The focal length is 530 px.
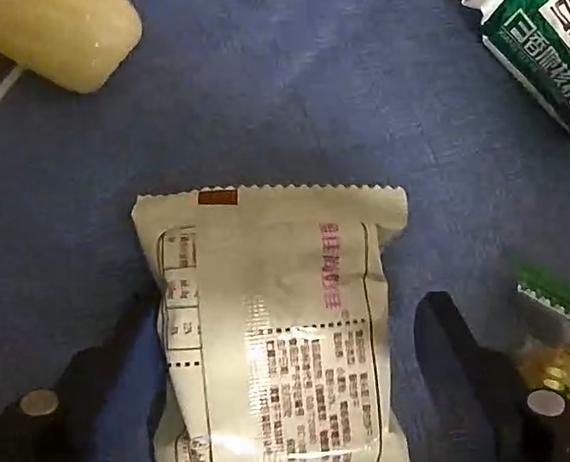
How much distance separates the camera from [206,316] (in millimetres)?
109

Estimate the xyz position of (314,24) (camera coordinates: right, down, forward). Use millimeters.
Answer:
(9, -63, 152)

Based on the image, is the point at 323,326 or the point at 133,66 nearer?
the point at 323,326

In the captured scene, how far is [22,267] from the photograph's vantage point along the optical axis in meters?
0.12

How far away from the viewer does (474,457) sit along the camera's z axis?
74mm

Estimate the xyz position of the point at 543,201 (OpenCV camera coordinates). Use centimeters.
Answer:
(8.5, -0.8, 15.7)

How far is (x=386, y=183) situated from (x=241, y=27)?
0.06m

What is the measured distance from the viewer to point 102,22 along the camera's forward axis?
115 millimetres

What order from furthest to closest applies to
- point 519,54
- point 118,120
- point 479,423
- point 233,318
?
point 519,54
point 118,120
point 233,318
point 479,423

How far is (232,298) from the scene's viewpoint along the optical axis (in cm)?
11.1

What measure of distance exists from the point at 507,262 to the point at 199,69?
0.352ft

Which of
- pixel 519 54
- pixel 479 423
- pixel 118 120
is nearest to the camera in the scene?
pixel 479 423

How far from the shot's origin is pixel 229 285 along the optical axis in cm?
11.1

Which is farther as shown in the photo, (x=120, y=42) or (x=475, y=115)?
(x=475, y=115)

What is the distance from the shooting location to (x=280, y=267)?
11.4 cm

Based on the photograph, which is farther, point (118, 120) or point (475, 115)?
point (475, 115)

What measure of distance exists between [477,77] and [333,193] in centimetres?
7.8

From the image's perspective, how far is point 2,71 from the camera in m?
0.13

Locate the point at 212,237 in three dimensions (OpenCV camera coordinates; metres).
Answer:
(-0.016, 0.002, 0.114)

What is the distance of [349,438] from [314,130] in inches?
3.24

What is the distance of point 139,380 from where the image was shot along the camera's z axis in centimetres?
9.2

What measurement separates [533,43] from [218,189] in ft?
0.36

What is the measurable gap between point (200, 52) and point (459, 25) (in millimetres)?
91
